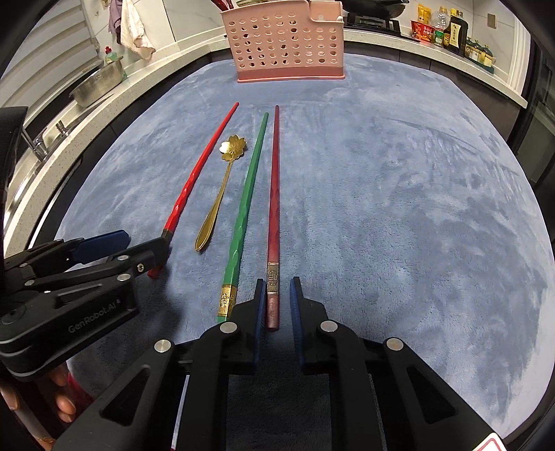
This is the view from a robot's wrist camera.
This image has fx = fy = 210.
Give me the depth of the spot at pixel (x=264, y=195). (Unit: cm) Round it. Answer in JSON.
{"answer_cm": 16}
Of the spot at pixel (x=96, y=216) and the spot at pixel (x=108, y=166), which has the smaller depth? Answer in JSON.
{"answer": "spot at pixel (x=96, y=216)"}
If you measured from the camera, would the spot at pixel (x=151, y=142) or the spot at pixel (x=323, y=248) be closer? Answer in JSON.
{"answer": "spot at pixel (x=323, y=248)"}
What depth would a depth sensor at the camera report for the spot at pixel (x=248, y=129) in cm? Round it. Answer in JSON.
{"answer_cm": 22}
Camera distance of the spot at pixel (x=310, y=143) in cm? Round it. Answer in JSON.
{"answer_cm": 19}
